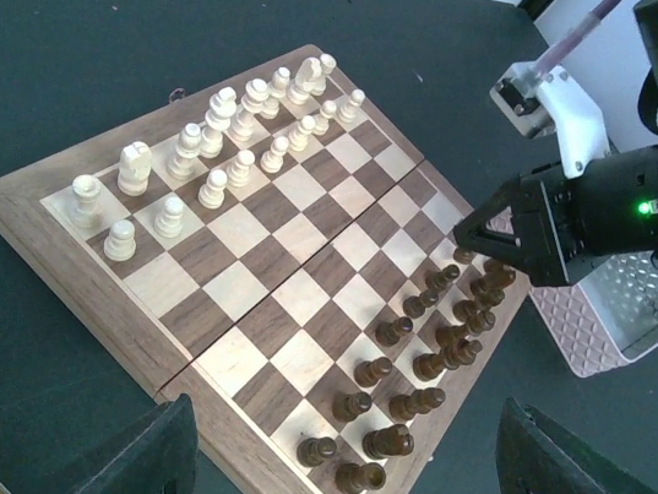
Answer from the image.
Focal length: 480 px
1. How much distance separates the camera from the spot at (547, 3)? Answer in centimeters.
75 cm
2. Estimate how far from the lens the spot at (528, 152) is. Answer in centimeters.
55 cm
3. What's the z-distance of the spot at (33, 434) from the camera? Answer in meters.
0.24 m
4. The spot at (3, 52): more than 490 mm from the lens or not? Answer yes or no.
no
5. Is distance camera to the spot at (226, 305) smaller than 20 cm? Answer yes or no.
no
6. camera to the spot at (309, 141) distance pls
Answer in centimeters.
37 cm
